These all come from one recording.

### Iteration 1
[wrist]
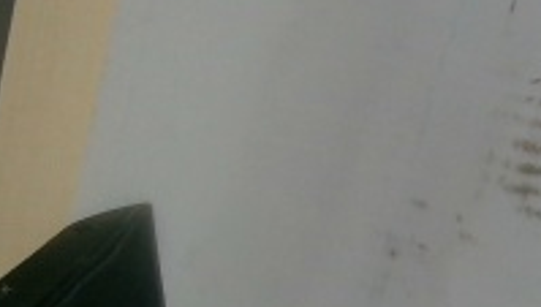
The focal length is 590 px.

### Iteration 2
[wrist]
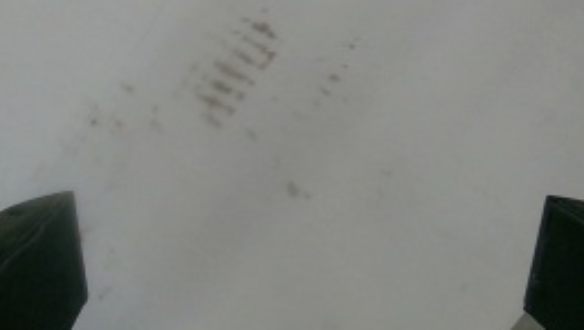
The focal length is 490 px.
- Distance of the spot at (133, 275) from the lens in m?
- 0.308 m
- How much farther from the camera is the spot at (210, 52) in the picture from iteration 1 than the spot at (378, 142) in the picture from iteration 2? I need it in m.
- 0.050 m
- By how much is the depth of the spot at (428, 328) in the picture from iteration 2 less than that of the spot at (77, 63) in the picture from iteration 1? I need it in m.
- 0.101 m
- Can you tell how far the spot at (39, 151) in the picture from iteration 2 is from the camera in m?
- 0.310 m
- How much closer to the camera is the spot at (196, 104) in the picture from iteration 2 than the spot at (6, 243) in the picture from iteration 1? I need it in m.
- 0.126 m
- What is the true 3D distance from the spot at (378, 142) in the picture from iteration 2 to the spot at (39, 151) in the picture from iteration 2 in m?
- 0.220 m
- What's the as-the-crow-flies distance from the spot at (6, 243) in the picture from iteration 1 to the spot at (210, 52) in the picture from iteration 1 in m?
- 0.207 m
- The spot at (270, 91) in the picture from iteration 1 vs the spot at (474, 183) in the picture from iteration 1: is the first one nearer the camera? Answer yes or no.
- No
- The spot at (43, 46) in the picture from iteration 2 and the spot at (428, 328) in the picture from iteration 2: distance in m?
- 0.308 m
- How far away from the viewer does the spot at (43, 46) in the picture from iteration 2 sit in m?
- 0.313 m
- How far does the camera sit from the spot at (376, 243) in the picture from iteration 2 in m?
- 0.310 m
